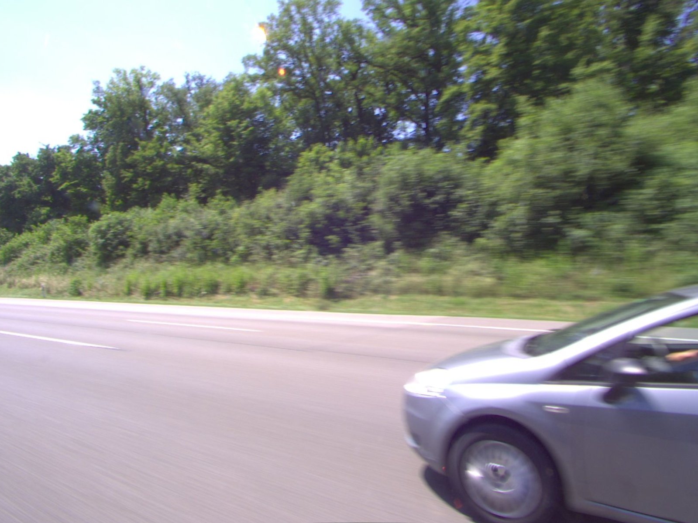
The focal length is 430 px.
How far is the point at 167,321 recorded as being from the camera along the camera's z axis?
14.6 m

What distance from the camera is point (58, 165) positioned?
6320 centimetres

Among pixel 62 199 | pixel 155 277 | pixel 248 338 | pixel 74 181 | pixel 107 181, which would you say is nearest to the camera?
pixel 248 338

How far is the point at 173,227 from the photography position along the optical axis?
3490 cm

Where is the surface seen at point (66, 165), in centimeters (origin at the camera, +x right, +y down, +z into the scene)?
(-3892, -1261, 6011)

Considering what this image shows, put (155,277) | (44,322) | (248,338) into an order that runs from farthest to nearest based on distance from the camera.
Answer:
(155,277) > (44,322) > (248,338)

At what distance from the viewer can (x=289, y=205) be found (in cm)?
2980

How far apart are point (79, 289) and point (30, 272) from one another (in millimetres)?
14290

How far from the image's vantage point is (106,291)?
3417cm

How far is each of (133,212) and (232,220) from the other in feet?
55.0

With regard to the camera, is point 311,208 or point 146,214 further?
point 146,214

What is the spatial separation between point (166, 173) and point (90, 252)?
515 inches

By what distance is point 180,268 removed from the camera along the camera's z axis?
30727mm

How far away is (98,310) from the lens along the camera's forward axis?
64.9 feet

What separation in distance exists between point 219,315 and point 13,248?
162 ft

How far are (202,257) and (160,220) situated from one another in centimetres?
1084

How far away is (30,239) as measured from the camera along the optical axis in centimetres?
5290

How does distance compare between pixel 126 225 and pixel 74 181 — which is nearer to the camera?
pixel 126 225

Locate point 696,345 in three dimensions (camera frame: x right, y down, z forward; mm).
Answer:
(2436, 568, 2940)

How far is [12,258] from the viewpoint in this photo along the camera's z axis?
51.7 metres

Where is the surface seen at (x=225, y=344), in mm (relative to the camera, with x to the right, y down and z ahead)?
(-2743, 1758, 9500)

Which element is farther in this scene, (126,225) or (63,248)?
(63,248)

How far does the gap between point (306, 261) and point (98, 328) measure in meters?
14.4
